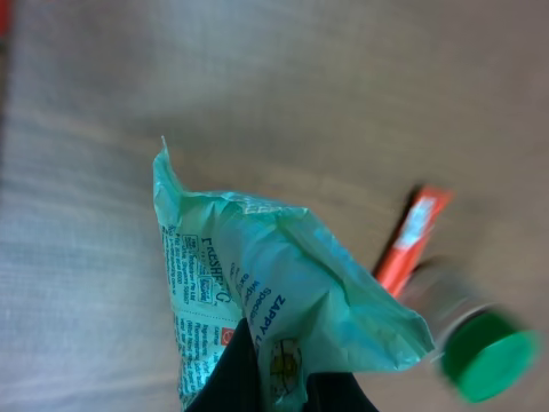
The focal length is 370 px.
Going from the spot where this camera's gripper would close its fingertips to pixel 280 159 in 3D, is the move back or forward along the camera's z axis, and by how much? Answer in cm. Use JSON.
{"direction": "forward", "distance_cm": 11.9}

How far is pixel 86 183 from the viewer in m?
0.19

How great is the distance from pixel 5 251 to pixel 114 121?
0.283 ft

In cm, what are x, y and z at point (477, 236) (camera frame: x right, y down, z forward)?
(17.1, 2.6, 30.4)

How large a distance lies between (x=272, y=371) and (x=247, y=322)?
0.041 feet

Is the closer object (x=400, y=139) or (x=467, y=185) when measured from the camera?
(x=400, y=139)

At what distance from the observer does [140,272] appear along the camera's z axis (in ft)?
0.72

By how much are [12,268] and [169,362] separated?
11.6 cm

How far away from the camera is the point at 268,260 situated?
0.280 ft

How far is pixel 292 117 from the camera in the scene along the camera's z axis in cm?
20.4

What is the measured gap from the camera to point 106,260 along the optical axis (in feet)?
0.68

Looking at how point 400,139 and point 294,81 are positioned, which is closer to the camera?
point 294,81

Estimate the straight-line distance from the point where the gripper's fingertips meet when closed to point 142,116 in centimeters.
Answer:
13.3

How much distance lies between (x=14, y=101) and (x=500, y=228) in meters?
0.34

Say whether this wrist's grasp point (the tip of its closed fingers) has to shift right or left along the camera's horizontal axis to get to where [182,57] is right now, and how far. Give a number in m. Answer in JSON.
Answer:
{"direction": "left", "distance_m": 0.046}

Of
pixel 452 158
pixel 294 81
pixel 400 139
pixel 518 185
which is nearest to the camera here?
pixel 294 81

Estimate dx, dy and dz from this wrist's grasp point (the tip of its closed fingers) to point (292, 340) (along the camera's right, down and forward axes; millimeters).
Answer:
(0, -8, -22)

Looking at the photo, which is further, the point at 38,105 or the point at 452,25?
the point at 452,25

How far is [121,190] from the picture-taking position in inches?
7.59

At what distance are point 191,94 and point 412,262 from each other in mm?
194

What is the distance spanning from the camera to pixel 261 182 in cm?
21.6

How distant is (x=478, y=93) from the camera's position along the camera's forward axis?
23.8 cm

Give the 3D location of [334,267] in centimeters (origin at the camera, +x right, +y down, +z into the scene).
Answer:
(1.4, 1.4, 8.3)

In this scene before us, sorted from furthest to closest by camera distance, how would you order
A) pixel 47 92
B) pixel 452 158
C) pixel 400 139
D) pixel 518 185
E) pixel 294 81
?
pixel 518 185 > pixel 452 158 > pixel 400 139 > pixel 294 81 > pixel 47 92

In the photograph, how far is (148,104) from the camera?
0.585 ft

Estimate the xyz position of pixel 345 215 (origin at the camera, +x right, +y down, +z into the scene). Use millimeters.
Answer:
(48, 7, 247)

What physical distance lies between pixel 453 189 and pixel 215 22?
20.1cm
